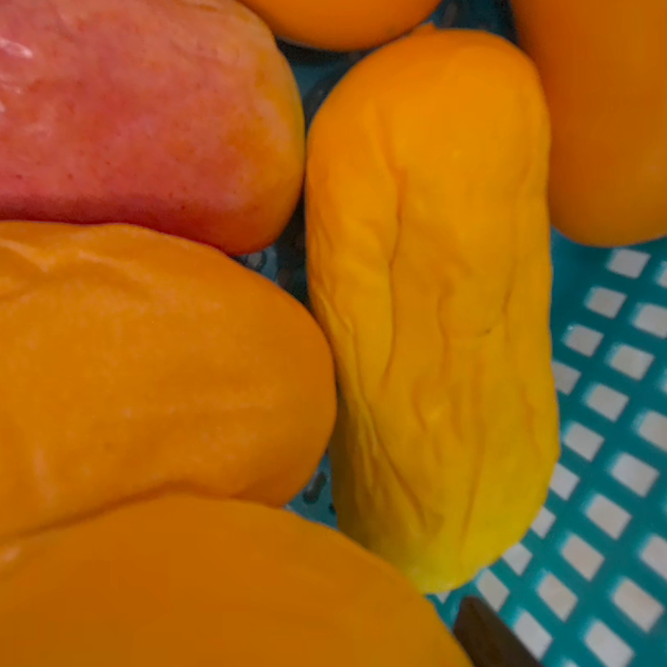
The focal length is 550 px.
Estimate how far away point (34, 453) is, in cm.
7.8
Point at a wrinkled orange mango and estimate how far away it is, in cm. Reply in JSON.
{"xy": [431, 125], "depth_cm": 9.2}
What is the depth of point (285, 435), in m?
0.090
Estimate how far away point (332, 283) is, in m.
0.102
